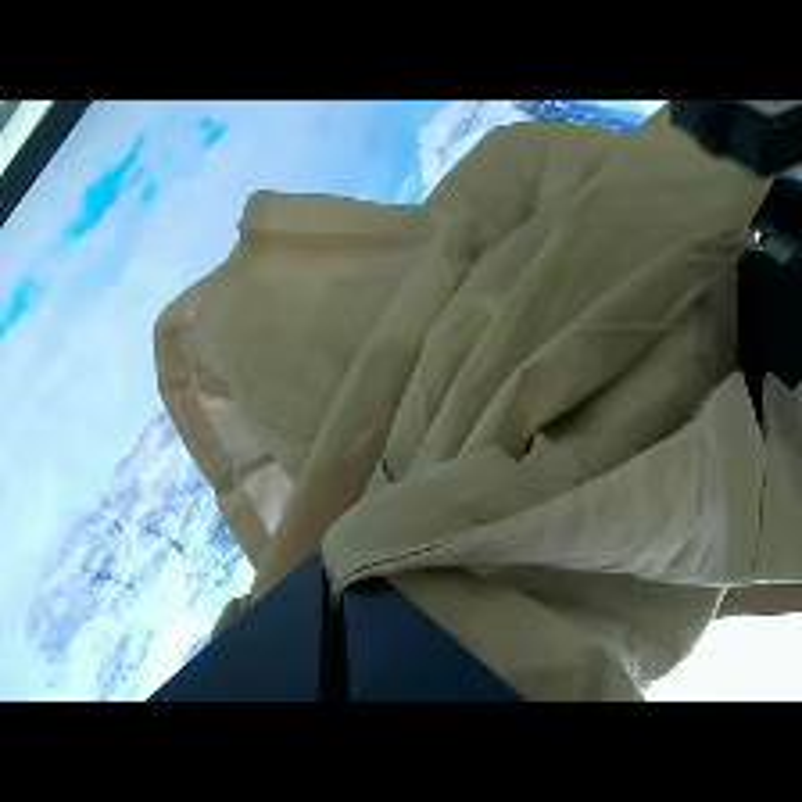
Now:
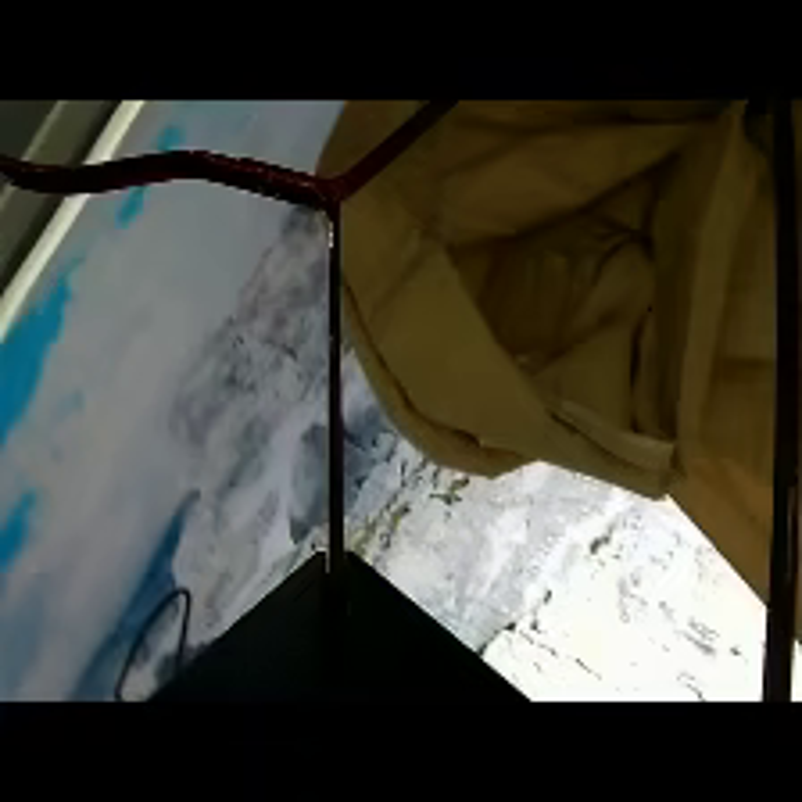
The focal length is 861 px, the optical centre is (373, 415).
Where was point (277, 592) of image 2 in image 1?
on the gripper
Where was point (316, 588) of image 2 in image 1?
on the gripper
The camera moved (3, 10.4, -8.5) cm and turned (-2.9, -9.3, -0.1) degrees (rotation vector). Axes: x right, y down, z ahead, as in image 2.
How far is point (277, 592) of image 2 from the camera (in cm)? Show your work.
Same point in image 1: it moves with the camera, so can't triangulate
Estimated depth ≈ 14.0 cm
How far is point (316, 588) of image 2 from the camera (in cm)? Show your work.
Same point in image 1: it moves with the camera, so can't triangulate
Estimated depth ≈ 14.0 cm
